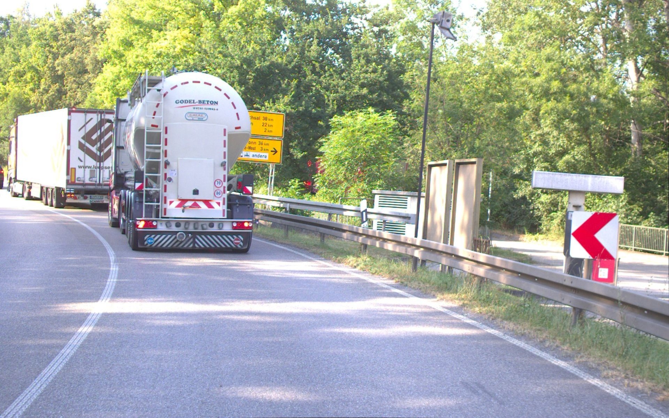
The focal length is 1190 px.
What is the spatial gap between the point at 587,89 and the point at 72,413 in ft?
137

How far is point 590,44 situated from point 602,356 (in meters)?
43.3

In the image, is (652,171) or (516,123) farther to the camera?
(652,171)

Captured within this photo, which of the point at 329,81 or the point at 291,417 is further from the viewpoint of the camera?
the point at 329,81

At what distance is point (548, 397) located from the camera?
8.75 meters

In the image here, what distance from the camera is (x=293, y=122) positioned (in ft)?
157

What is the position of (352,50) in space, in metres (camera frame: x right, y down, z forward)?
(0.97, -7.33, 57.15)

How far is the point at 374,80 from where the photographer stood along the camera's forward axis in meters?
54.7

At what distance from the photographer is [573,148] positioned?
5536 cm

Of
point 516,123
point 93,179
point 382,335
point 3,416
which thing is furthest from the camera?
point 93,179

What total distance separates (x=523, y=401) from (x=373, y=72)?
152 ft

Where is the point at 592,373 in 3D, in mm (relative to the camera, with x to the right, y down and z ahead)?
(2154, 1388, 9881)

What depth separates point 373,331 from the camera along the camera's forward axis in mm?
12364

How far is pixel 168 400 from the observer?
8.27m

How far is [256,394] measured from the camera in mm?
8510

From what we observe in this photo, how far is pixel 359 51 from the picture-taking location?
56.2 meters

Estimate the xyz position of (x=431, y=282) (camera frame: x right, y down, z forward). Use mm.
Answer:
(1518, 1179, 18278)

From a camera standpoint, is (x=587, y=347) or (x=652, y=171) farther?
(x=652, y=171)

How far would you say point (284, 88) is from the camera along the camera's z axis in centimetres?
5375

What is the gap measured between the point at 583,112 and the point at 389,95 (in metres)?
11.0

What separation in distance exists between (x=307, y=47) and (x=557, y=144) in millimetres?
12351

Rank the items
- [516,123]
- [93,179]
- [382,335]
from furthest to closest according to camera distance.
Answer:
[93,179] > [516,123] > [382,335]

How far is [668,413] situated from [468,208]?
13.4 m
